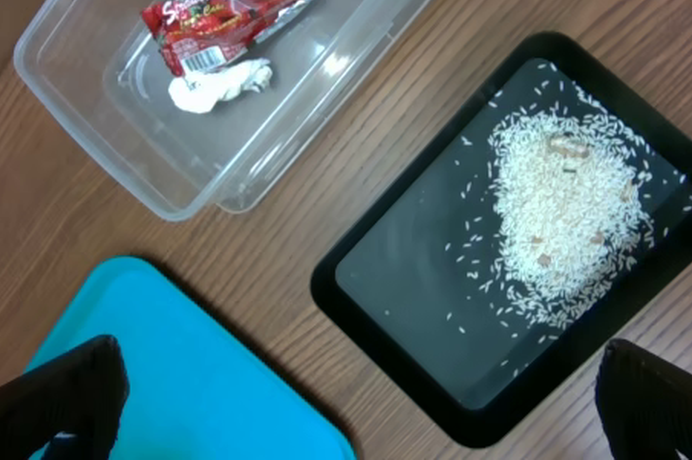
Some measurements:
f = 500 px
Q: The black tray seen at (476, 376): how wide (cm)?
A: roughly 20.0 centimetres
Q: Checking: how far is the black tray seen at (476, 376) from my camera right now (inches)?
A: roughly 16.0 inches
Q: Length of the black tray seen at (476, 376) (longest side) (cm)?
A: roughly 29.3 centimetres
